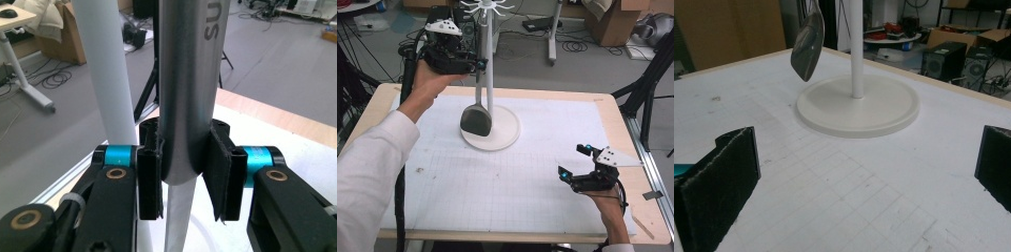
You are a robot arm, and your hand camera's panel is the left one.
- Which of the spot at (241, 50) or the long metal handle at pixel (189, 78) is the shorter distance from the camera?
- The long metal handle at pixel (189, 78).
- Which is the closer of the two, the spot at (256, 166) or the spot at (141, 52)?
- The spot at (256, 166), it seems.
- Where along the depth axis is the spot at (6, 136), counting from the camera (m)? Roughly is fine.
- Looks like 1.4 m.
